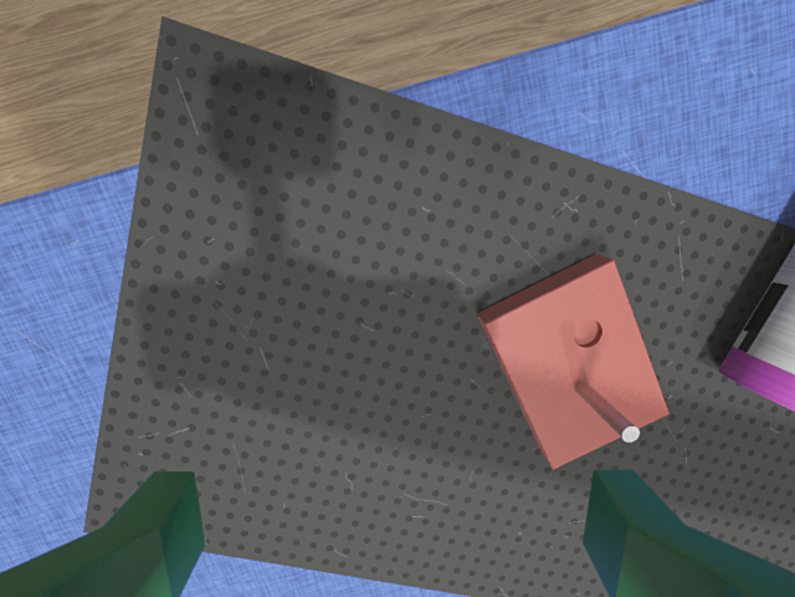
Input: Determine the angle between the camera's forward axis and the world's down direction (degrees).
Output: 16 deg.
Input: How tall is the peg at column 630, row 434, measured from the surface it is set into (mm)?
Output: 43 mm.
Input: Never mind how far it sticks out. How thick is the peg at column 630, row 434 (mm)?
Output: 7 mm.
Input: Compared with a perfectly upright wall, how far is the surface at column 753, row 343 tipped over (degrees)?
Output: 5 deg.
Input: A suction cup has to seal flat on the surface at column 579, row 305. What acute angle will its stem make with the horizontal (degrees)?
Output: 90 deg.
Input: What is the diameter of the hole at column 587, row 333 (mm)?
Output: 15 mm.
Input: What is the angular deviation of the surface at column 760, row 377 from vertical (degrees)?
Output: 20 deg.
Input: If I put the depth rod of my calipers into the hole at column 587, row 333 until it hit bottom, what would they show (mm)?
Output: 4 mm.
